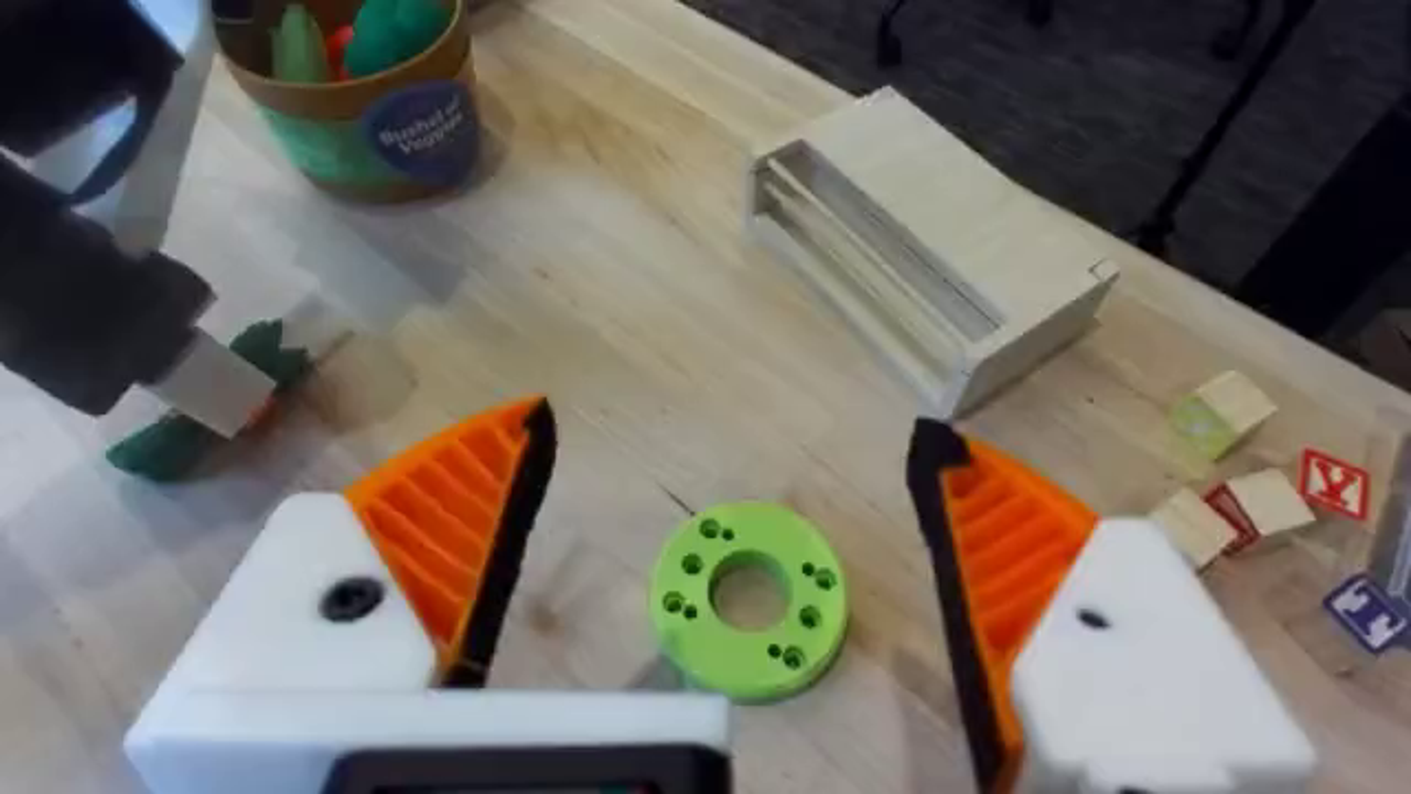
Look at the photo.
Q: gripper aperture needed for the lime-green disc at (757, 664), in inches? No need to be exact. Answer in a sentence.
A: The estimated width of the lime-green disc at (757, 664) is 3in.
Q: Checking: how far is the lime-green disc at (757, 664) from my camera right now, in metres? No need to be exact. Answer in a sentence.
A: Relative to the camera, the lime-green disc at (757, 664) sits at a depth of 0.34m.
